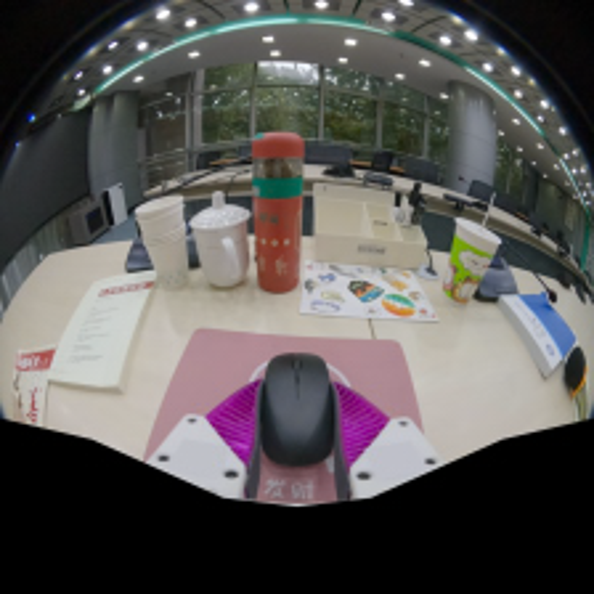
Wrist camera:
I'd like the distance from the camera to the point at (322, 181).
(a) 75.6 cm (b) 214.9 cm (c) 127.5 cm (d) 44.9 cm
c
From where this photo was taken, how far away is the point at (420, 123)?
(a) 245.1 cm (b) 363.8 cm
b
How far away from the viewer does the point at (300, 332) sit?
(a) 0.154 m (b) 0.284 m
b
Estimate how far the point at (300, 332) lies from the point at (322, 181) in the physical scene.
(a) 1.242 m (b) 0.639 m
a
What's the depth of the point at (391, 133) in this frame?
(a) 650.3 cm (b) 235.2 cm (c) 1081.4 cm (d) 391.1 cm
d
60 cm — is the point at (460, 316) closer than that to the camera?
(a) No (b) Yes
b
